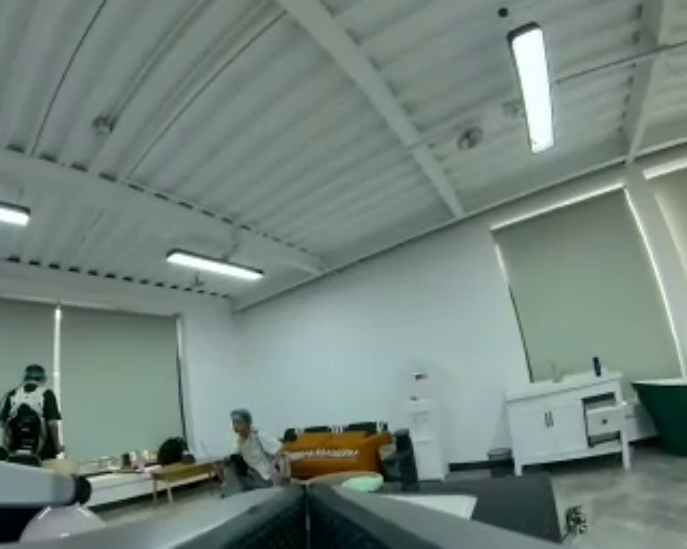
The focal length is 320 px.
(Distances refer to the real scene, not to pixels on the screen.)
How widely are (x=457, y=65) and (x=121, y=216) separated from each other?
303.6 centimetres

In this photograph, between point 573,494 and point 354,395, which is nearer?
point 573,494

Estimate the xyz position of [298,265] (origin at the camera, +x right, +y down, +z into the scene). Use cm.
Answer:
(-55.4, -11.3, 399.6)

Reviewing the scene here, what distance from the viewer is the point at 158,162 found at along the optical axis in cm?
224.8

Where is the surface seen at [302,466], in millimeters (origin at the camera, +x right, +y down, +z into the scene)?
(-436, 2188, 3290)

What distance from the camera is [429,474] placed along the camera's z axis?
298.9 cm

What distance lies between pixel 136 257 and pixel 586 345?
5057 mm

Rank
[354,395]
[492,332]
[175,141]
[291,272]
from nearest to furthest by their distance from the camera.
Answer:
1. [175,141]
2. [492,332]
3. [354,395]
4. [291,272]

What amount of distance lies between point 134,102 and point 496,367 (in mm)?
3906

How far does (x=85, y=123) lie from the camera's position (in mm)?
1702

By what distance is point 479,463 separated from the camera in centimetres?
306.4

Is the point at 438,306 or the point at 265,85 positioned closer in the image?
the point at 265,85

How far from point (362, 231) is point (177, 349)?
125.70 inches

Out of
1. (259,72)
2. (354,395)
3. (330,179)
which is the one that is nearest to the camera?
(259,72)

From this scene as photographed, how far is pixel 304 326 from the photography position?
459.5cm

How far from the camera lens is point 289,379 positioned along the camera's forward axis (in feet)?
14.819

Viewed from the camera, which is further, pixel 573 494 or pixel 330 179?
pixel 330 179

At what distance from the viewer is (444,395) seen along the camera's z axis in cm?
344.9

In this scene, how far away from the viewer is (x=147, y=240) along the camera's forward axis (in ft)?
10.414

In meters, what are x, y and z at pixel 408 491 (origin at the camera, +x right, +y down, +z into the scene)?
(0.214, 0.655, 0.856)

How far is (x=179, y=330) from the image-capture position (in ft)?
14.638

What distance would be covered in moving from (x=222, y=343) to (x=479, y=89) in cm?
467.6

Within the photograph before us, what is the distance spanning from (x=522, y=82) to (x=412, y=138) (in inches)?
33.63
